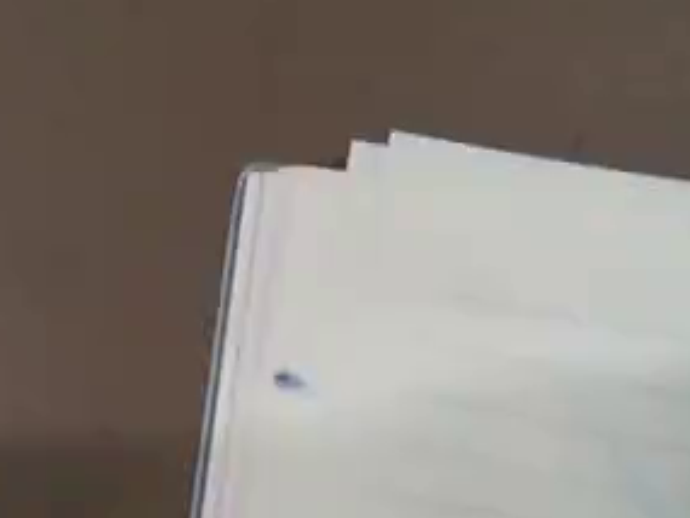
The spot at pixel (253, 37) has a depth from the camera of 6.2 in.
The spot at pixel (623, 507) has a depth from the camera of 5.5 in.
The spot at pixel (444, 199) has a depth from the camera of 5.9 in.
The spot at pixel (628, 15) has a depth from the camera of 6.1 in.
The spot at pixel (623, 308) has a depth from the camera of 5.7 in.
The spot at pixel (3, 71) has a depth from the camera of 6.3 in.
